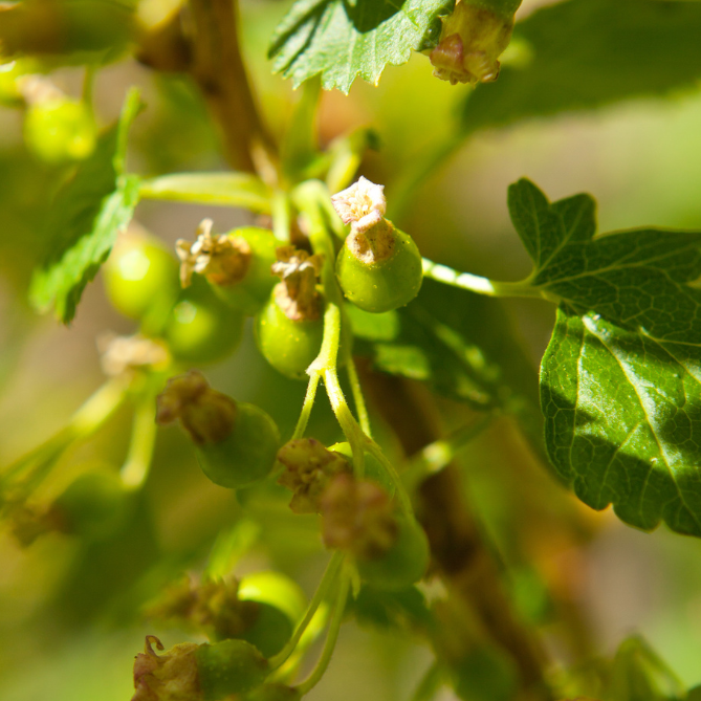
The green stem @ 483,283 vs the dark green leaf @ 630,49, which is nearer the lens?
the green stem
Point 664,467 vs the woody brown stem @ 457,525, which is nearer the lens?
point 664,467
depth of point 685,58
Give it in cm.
11.1 cm
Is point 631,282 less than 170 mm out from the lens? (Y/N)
Y
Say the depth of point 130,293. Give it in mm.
102 mm
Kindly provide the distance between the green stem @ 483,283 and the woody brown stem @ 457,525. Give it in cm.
2.3 cm
